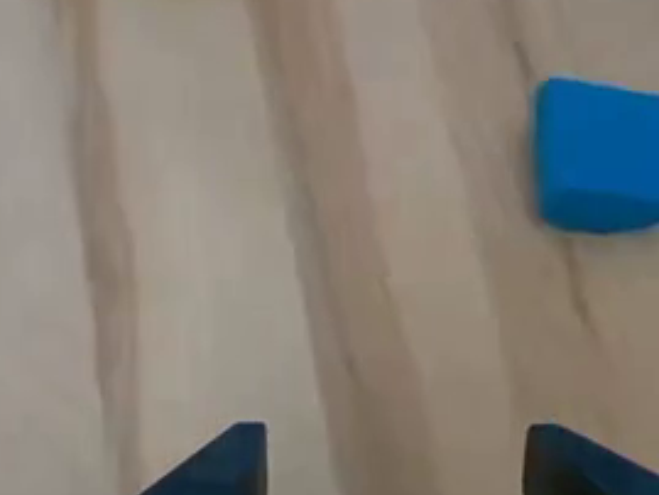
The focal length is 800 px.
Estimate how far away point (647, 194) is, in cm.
18.6
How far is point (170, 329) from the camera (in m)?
0.173
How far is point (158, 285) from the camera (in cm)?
17.5
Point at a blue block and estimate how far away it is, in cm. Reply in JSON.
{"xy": [616, 155], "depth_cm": 18.7}
